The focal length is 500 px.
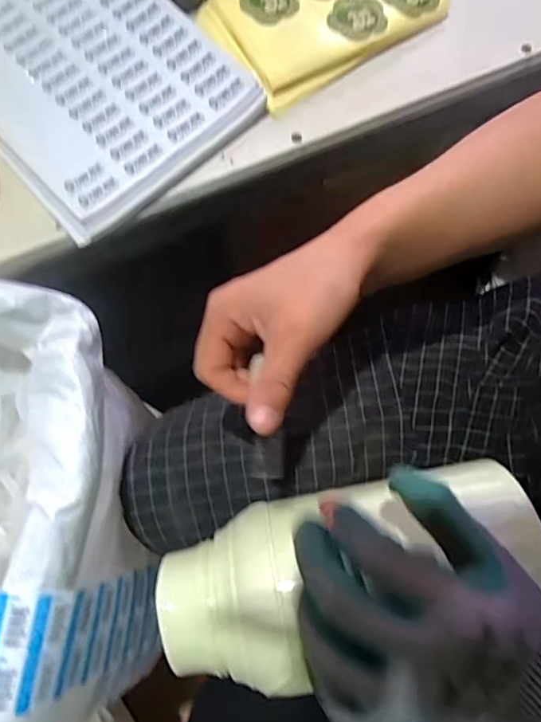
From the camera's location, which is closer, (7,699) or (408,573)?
(408,573)

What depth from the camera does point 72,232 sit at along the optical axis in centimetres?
42.8

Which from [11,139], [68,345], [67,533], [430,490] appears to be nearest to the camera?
[430,490]

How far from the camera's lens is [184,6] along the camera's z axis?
1.644 feet

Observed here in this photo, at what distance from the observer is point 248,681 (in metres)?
0.319

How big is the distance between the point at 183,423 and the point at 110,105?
28.9cm

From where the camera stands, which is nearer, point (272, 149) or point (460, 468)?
point (460, 468)

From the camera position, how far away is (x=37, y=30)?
0.485 m

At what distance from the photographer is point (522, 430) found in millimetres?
381

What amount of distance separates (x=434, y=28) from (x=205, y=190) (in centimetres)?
27.3

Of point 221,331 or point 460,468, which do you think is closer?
point 221,331

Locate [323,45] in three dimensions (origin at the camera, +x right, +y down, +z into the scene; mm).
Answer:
(49, -288, 476)

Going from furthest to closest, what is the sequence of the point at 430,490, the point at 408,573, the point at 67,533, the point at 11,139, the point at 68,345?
the point at 11,139, the point at 68,345, the point at 67,533, the point at 430,490, the point at 408,573

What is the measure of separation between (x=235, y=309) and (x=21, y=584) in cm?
22.0

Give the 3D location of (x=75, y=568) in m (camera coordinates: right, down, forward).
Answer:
(-0.131, 0.141, 0.334)

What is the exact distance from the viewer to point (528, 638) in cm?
22.6

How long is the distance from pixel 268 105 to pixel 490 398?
0.323 m

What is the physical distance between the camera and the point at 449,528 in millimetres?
259

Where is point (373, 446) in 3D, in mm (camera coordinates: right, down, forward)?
(83, 70, 400)

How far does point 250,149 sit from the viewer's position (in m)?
0.461

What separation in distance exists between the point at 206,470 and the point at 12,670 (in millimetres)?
176

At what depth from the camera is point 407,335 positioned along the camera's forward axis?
17.98 inches

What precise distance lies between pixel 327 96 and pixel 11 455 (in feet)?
1.364
